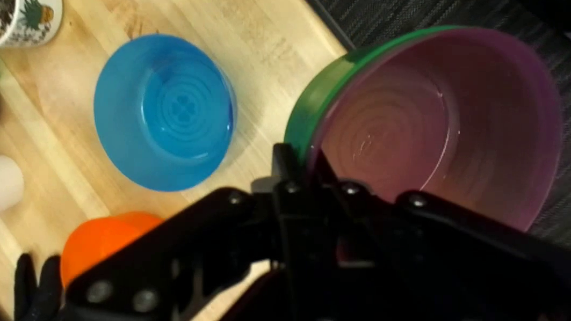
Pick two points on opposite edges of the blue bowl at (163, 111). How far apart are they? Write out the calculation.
True span ≈ 12.1 cm
Edge pixels: (109, 59), (218, 167)
Apparent span = √((218 − 109)² + (167 − 59)²) = 153 px
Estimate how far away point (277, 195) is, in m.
0.123
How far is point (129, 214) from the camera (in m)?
0.359
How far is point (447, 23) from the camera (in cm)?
109.9
